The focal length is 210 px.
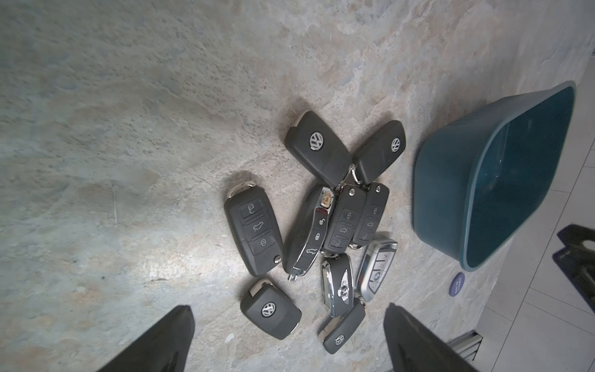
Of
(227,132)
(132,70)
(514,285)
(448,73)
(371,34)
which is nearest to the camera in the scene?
(132,70)

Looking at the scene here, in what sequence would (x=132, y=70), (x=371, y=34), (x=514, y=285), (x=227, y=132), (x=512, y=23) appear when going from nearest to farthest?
(x=132, y=70)
(x=227, y=132)
(x=371, y=34)
(x=512, y=23)
(x=514, y=285)

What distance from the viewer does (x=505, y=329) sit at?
0.578 m

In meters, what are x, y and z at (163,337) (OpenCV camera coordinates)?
(-0.045, 0.047, 0.073)

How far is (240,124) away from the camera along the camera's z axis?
0.143m

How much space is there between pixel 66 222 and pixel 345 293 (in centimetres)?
22.3

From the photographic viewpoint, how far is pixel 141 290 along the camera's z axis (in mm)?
138

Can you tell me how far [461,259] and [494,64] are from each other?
0.806 feet

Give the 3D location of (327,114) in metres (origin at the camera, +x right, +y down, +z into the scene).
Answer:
(0.032, -0.063, 0.174)

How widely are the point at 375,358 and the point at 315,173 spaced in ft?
1.043

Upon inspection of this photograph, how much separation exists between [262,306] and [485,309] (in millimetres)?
767

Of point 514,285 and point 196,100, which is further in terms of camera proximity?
point 514,285

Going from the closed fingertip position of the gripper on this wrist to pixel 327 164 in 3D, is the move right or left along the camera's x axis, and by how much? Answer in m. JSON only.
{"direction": "right", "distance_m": 0.030}

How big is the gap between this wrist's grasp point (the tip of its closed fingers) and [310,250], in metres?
0.084

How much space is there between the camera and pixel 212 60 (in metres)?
0.126

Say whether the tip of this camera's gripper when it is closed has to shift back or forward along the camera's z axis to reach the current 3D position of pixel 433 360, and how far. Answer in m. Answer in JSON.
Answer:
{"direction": "back", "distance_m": 0.034}

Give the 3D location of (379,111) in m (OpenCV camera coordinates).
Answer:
(0.087, -0.076, 0.201)

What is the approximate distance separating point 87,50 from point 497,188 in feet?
1.693

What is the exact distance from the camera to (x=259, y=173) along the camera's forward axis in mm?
159

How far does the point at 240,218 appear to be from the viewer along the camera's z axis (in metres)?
0.144

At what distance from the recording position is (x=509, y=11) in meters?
0.257

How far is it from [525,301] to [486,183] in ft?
1.500

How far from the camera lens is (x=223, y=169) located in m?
0.146

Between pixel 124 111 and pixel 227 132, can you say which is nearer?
pixel 124 111

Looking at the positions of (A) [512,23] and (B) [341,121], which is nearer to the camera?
(B) [341,121]

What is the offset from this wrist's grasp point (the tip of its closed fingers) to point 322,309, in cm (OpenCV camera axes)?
(3.8, 7.1, 14.0)

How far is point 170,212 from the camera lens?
13.6 cm
